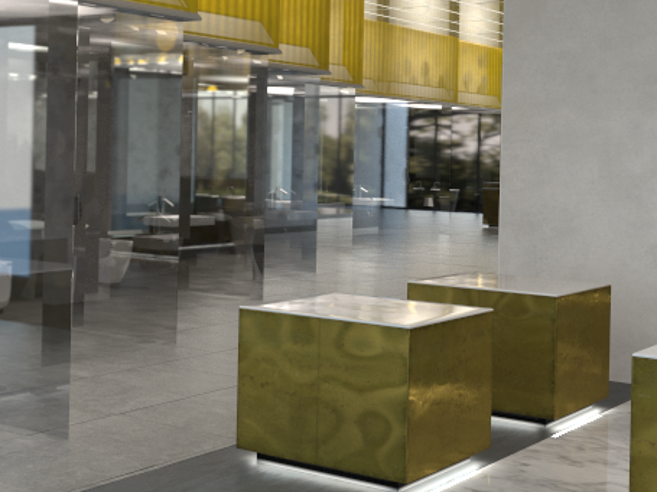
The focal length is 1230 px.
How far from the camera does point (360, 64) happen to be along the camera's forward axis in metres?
29.8

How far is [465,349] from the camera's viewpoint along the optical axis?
32.1 feet

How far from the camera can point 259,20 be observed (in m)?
19.2

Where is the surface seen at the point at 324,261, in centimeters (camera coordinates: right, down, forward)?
(-15, 33, 2779)

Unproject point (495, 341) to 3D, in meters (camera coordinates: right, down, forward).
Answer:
(1.35, 0.81, 11.79)

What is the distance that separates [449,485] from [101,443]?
8.19ft

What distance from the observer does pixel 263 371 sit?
9.36 metres

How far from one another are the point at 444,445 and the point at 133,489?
229cm

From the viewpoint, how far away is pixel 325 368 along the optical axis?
915 cm

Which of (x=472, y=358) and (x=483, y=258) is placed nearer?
(x=472, y=358)

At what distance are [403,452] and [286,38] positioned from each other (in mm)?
15352

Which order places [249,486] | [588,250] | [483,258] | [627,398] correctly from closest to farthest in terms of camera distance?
[249,486] → [627,398] → [588,250] → [483,258]

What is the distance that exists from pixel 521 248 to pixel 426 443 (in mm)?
5969

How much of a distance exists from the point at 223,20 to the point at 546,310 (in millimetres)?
8358

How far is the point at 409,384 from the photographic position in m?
8.90

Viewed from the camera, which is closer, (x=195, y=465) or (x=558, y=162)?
(x=195, y=465)

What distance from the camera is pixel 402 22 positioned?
34811 mm

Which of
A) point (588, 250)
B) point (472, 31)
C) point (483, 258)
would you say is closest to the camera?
point (588, 250)

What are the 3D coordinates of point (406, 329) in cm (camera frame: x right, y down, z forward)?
(47, 55, 888)

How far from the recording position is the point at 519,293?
38.3 feet

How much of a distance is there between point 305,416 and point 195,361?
4.72m

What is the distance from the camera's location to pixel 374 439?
29.6ft

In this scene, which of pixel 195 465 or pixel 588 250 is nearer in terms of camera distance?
pixel 195 465
